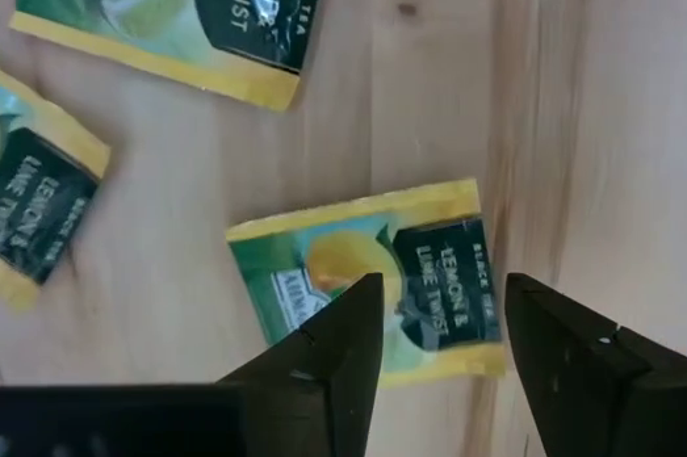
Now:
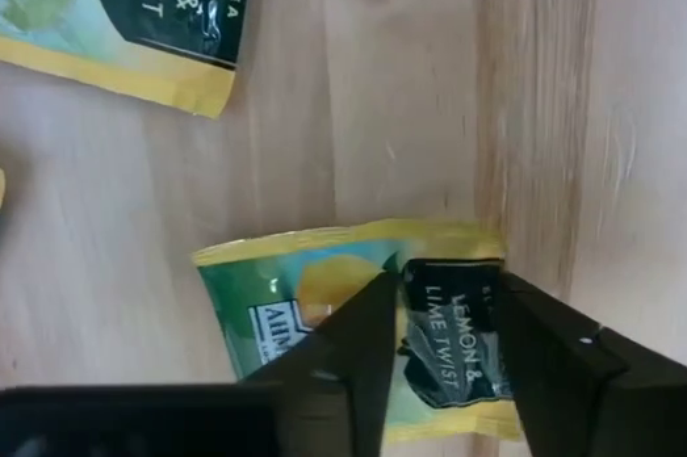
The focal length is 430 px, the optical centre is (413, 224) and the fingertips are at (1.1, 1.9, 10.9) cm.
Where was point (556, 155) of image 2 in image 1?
[552, 157]
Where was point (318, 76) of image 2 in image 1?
[363, 82]
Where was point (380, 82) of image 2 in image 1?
[413, 88]
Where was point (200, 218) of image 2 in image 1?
[258, 191]
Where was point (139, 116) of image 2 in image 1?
[214, 105]
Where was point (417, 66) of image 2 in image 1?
[443, 77]
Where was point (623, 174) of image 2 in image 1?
[607, 172]
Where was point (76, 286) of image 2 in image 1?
[151, 246]
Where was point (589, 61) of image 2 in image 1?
[581, 82]
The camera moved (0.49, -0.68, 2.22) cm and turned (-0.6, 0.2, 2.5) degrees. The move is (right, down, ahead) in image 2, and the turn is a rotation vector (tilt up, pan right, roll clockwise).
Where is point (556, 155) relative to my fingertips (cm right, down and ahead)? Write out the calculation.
In image 1: (552, 157)
Lens distortion: small
Corrected for the turn = (552, 157) rotated by (0.6, -0.2, -2.5) degrees = (547, 146)
Disparity in x = 547 - 556 = -9 px, too small to triangulate
Depth by eye ≈ 9.7 cm
Right of the camera = (x - centre x) · depth / focal length = (556 - 413) · 9.7 / 430 = 3.2 cm
Down from the camera = (y - centre y) · depth / focal length = (155 - 224) · 9.7 / 430 = -1.6 cm
Offset = (right, down, depth) - fingertips = (3.2, -1.6, 9.7) - (1.1, 1.9, 10.9) = (2.1, -3.5, -1.2) cm
Would the fingertips close on that exact spot? no
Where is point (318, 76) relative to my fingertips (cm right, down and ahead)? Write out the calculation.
In image 1: (363, 82)
Lens distortion: small
Corrected for the turn = (363, 82) rotated by (0.6, -0.2, -2.5) degrees = (355, 79)
Disparity in x = 355 - 318 = 37 px
Pixels from centre = 355 - 413 = -58 px
Depth = (focal length · move right - pixels from centre · move ahead) / disparity = (430 · 0.49 - (-58) · 2.22) / 37 = (210.7 - (-128.76)) / 37 = 339.46 / 37 = 9.2 cm
Right of the camera = (x - centre x) · depth / focal length = (318 - 413) · 9.2 / 430 = -2.0 cm
Down from the camera = (y - centre y) · depth / focal length = (76 - 224) · 9.2 / 430 = -3.2 cm
Offset = (right, down, depth) - fingertips = (-2.0, -3.2, 9.2) - (1.1, 1.9, 10.9) = (-3.1, -5.1, -1.7) cm
Would the fingertips close on that exact spot? no
